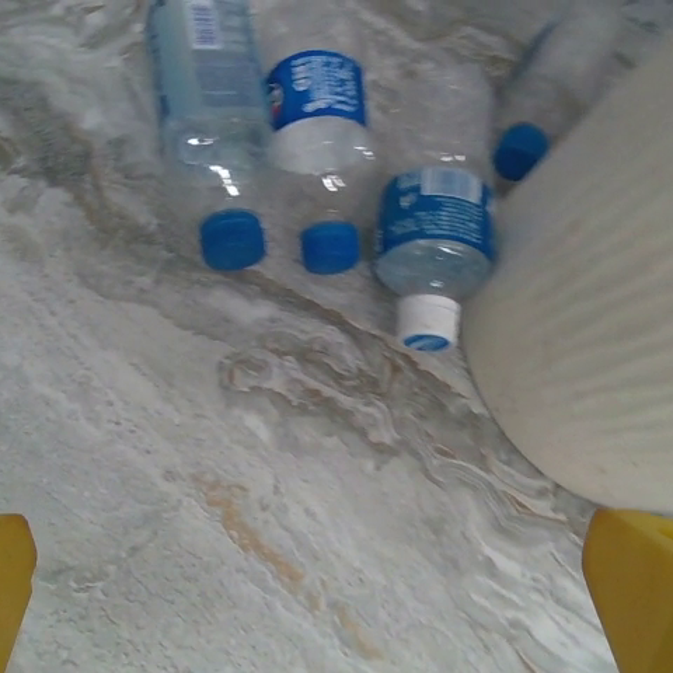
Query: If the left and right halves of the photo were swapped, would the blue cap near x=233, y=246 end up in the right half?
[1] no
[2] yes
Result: [2]
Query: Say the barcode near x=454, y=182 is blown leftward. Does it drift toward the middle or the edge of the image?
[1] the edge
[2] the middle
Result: [2]
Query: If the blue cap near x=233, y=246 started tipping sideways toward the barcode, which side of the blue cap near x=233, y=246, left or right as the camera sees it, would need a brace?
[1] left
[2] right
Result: [2]
